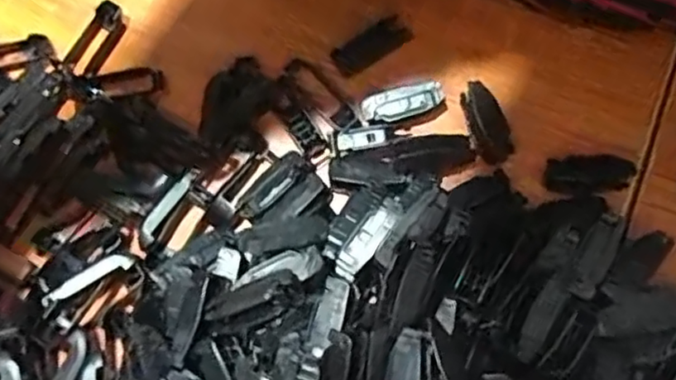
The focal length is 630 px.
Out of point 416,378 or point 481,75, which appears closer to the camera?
point 416,378

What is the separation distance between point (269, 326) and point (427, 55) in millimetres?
192

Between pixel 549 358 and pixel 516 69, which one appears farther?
pixel 516 69

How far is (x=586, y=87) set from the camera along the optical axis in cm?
38.3

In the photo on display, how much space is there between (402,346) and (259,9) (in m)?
0.23

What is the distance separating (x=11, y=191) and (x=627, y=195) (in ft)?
1.20

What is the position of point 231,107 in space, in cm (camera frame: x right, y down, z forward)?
(-6.4, -5.0, 38.9)

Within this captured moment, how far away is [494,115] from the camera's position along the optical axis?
373 mm

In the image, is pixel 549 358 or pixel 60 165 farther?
pixel 60 165

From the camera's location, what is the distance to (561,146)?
36.9cm

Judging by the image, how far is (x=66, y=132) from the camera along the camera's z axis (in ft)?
1.30

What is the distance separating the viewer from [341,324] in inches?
12.14

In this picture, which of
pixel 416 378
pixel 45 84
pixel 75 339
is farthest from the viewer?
pixel 45 84

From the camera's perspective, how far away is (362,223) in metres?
0.34

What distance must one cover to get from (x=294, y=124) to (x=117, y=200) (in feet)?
0.38

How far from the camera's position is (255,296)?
31.6 centimetres

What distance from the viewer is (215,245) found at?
14.36 inches

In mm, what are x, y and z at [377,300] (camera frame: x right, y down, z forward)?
(20, 55, 311)

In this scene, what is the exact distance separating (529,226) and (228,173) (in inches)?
7.13

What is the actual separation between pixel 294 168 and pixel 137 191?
9.5 cm

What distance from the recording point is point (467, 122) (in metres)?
0.38

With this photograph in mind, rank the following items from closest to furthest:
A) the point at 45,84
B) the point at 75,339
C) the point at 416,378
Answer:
the point at 416,378 < the point at 75,339 < the point at 45,84

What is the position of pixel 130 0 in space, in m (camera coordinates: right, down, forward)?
(-0.146, -0.134, 0.457)
